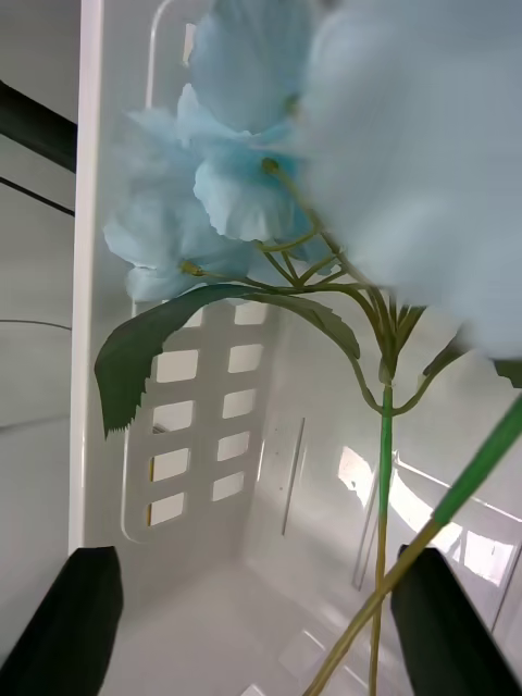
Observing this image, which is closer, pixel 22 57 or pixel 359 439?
pixel 359 439

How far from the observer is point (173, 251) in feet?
0.495

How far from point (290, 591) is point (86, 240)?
214mm

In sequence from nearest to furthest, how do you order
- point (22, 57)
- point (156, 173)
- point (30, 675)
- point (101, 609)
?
point (30, 675) → point (101, 609) → point (156, 173) → point (22, 57)

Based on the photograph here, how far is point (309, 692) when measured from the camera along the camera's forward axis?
0.197m

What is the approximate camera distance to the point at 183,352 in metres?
0.194

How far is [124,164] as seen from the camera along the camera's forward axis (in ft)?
0.460

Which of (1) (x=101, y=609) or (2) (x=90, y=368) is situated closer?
(1) (x=101, y=609)

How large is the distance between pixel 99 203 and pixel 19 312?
64.4 centimetres

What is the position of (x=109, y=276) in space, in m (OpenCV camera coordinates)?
(-0.054, -0.026, 0.154)

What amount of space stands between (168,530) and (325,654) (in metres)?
0.101

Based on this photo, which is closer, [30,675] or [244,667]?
[30,675]

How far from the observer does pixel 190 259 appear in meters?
0.154

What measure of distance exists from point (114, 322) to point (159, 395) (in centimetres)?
4.3

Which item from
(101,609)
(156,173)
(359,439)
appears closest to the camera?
(101,609)

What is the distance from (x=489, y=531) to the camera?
0.169m

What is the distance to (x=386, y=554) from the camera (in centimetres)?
19.9

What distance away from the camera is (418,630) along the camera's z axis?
9.7 centimetres

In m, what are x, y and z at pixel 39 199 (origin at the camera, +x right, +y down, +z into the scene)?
(-0.308, -0.210, 0.596)

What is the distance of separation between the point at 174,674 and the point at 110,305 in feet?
0.578

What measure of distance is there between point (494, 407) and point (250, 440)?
0.127 metres

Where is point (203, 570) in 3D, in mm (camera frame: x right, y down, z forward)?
(-32, 130, 247)

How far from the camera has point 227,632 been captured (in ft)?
0.728
